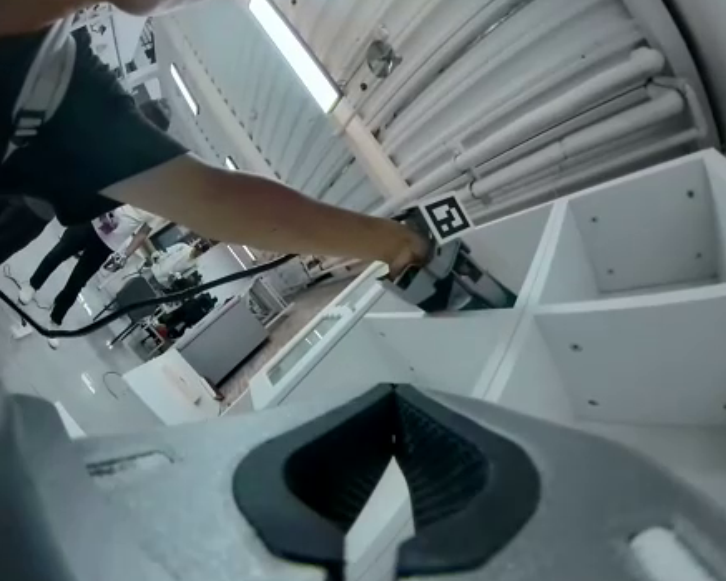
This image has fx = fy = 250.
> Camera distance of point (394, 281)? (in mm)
338 millimeters
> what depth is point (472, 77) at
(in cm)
99.1 centimeters
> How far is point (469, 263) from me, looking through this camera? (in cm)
32.0 centimeters
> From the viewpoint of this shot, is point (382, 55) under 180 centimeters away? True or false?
True
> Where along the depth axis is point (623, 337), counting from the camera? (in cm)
17.0 centimeters
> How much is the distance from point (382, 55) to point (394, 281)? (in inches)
48.2 inches
